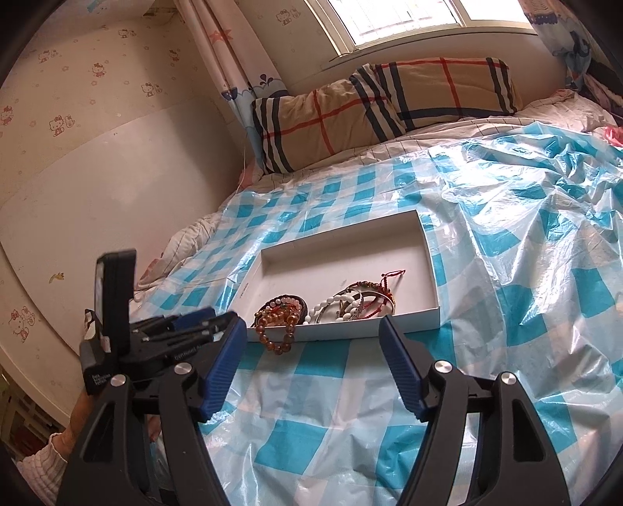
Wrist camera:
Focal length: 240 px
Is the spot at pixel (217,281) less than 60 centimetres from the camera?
yes
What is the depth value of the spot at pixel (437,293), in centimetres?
20.9 centimetres
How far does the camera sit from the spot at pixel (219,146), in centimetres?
116.1 centimetres
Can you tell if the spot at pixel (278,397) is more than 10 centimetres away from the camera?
yes
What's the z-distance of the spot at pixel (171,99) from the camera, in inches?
34.5 inches
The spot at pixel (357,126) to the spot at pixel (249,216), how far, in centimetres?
54.0 centimetres
